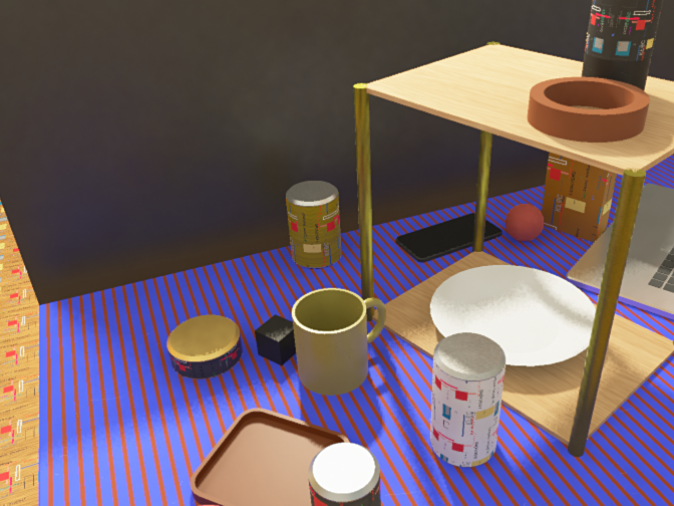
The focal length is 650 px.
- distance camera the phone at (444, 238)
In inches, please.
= 38.7
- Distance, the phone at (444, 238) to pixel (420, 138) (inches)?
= 7.4
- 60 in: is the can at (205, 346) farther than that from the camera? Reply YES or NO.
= NO
